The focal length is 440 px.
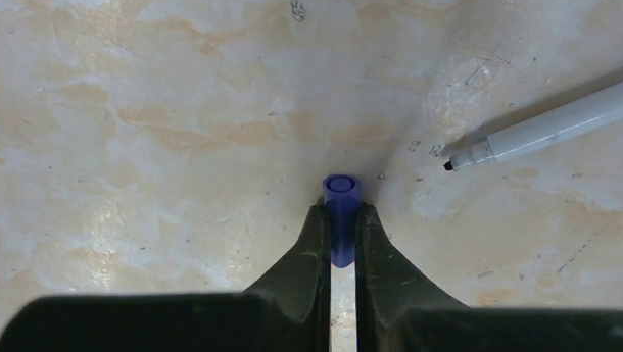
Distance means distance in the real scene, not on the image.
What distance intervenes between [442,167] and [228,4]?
0.260ft

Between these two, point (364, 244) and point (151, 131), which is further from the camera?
point (151, 131)

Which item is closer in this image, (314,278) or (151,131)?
(314,278)

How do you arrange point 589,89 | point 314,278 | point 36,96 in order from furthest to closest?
point 36,96
point 589,89
point 314,278

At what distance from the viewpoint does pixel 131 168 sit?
149 mm

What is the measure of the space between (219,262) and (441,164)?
0.296 feet

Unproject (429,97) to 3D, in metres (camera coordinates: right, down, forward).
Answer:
(0.034, -0.023, 0.124)

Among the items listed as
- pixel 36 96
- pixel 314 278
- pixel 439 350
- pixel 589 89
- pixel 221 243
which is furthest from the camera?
pixel 221 243

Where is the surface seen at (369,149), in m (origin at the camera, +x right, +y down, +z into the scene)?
(0.018, -0.008, 0.136)

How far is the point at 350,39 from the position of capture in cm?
11.7

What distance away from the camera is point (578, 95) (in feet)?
0.389

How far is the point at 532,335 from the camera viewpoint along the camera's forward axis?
32 mm

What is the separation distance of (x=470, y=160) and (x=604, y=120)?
3.7 centimetres

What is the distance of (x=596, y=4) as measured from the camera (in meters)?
0.105

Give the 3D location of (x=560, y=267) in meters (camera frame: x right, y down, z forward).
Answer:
(0.091, 0.034, 0.156)

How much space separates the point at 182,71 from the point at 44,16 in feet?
0.126

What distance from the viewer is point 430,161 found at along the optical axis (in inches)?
5.36

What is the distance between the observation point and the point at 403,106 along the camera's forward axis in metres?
0.127

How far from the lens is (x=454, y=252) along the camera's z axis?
156 mm

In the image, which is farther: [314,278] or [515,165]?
[515,165]

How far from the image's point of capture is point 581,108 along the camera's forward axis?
0.114 m

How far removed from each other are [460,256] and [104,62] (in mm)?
132
